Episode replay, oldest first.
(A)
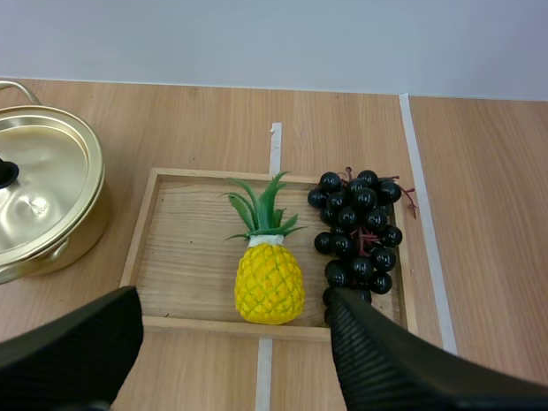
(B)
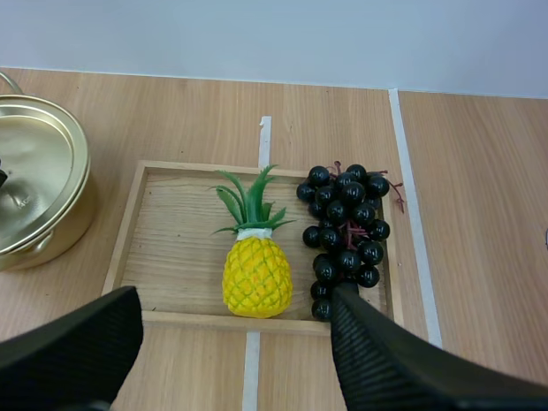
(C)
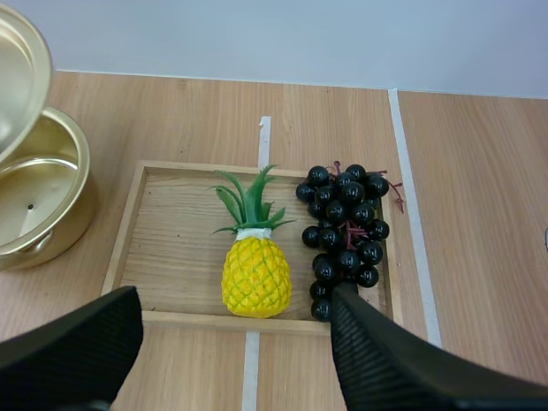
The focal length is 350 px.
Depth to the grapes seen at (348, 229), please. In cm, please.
The depth is 31.0 cm.

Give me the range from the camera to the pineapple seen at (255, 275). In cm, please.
26.3 cm.

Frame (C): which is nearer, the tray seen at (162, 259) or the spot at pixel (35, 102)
The spot at pixel (35, 102), I think.

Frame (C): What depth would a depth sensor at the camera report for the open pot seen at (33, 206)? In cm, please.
Around 34.6 cm.

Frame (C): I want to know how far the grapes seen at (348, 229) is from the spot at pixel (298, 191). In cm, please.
That's roughly 6.5 cm.

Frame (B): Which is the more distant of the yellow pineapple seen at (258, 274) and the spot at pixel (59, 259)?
The spot at pixel (59, 259).

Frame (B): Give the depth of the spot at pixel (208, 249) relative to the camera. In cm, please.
33.1 cm.

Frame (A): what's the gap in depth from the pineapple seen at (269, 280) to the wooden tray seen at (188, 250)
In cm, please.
The wooden tray seen at (188, 250) sits 7.2 cm further back.

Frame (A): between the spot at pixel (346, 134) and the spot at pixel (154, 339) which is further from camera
The spot at pixel (346, 134) sits farther back.

